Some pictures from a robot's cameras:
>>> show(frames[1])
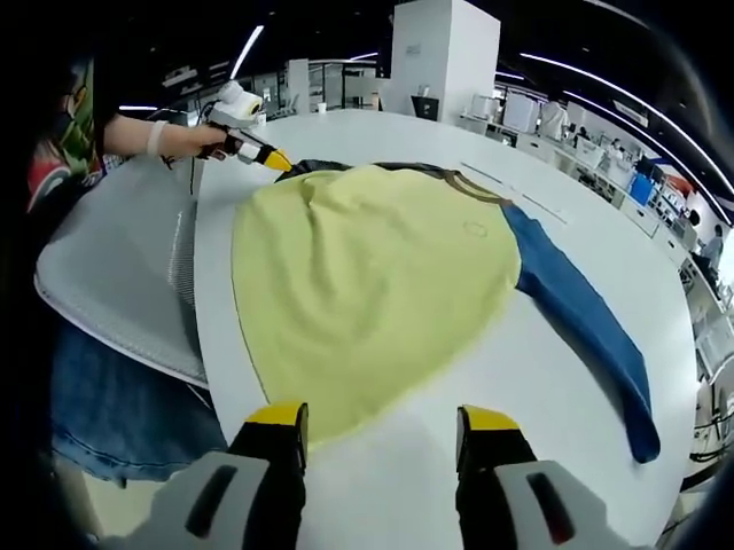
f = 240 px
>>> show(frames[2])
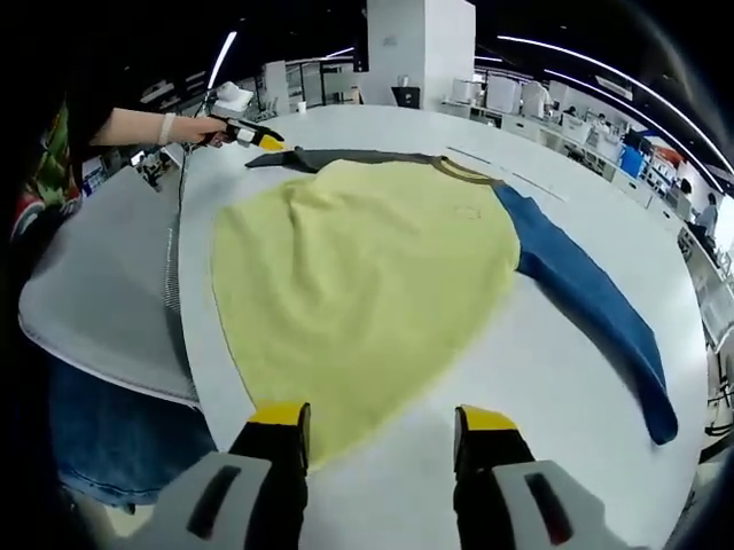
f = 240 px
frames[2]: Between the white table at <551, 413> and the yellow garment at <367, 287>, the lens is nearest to the white table.
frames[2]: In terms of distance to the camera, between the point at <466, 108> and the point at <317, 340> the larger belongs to the point at <466, 108>.
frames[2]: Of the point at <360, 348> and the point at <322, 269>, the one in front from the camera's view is the point at <360, 348>.
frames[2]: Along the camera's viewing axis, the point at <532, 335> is 161 mm out.
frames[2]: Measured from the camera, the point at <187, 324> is 180 mm away.
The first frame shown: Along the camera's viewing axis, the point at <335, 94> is 4203 mm out.
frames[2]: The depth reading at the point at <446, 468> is 107 mm.
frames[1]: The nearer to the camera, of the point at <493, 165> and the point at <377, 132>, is the point at <493, 165>.
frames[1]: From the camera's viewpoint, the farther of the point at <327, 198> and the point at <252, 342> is the point at <327, 198>.
